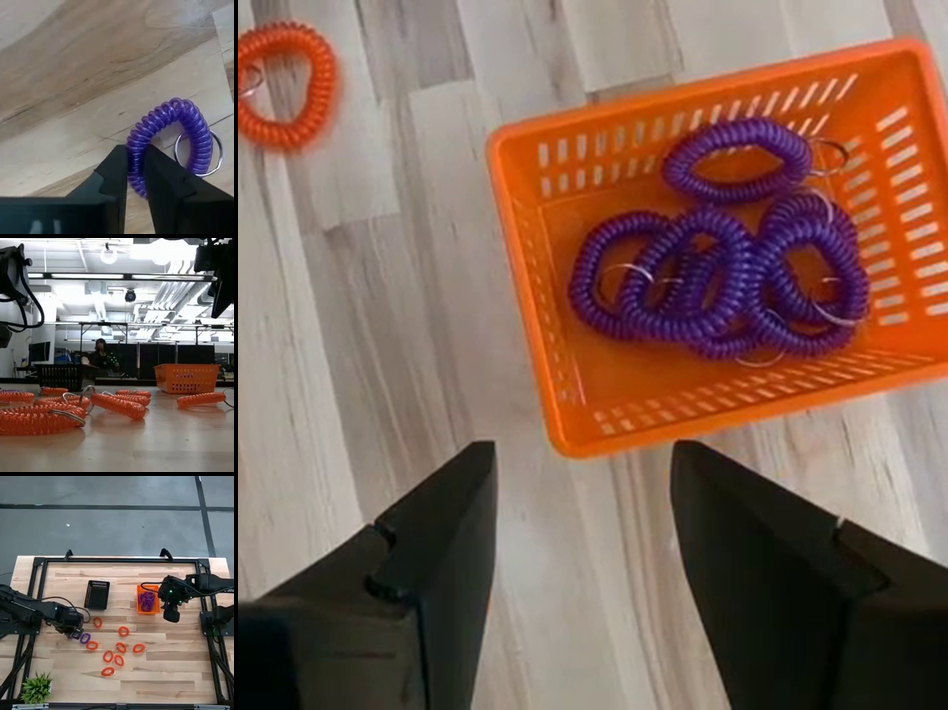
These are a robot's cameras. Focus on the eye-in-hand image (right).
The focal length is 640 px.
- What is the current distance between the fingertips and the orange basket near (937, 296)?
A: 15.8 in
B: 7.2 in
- B: 7.2 in
